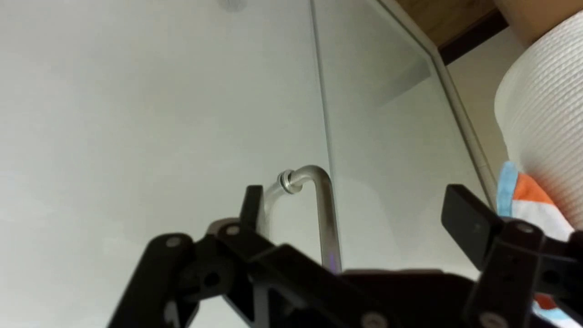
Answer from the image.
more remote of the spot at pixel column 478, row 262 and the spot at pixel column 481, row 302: spot at pixel column 478, row 262
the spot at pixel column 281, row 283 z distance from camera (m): 0.085
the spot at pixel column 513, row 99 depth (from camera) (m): 0.475
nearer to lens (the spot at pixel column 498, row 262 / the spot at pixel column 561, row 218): spot at pixel column 498, row 262
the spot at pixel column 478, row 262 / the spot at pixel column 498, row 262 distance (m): 0.045
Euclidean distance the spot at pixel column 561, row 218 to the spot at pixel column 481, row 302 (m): 0.476
